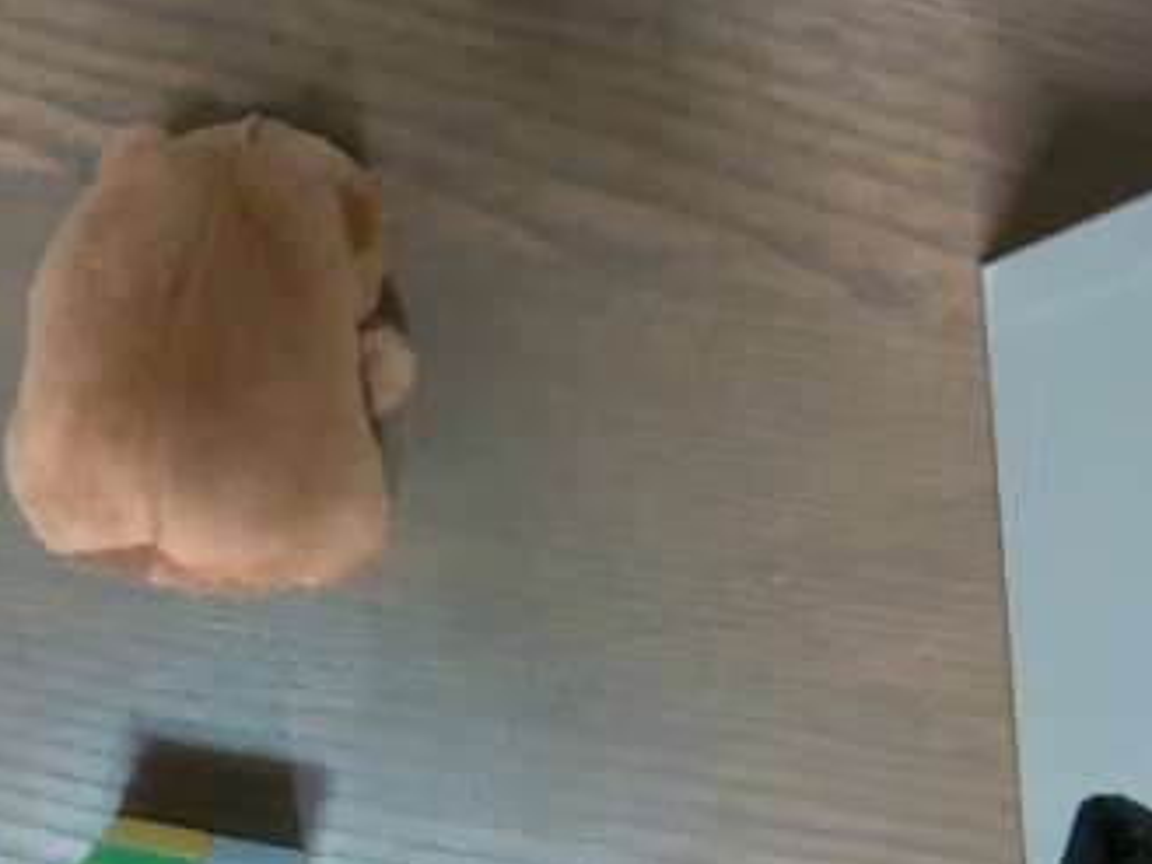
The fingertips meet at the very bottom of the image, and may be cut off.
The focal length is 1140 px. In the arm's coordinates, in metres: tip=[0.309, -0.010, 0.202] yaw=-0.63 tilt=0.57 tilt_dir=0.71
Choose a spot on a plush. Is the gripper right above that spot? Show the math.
Plush: at (208, 365)
Going straight down, the gripper lands at: (383, 654)
Offset right in the image ≈ -0.039 m
Offset up in the image ≈ 0.064 m
Image right, in the arm's axes = (cos(yaw), sin(yaw)) = (cos(-0.63), sin(-0.63)) = (0.808, -0.589)
Image up, in the arm's axes = (-sin(yaw), cos(yaw)) = (0.589, 0.808)
Move = offset right × image right + offset up × image up = -0.039 × (0.808, -0.589) + 0.064 × (0.589, 0.808) = (0.006, 0.075) m
Goal = tip + move = (0.309, -0.010) + (0.006, 0.075) = (0.315, 0.065) m
Distance to move = √(0.006² + 0.075²) = 0.075 m
Lined up (within 0.02 m)? 0.075 ≥ 0.02, so no
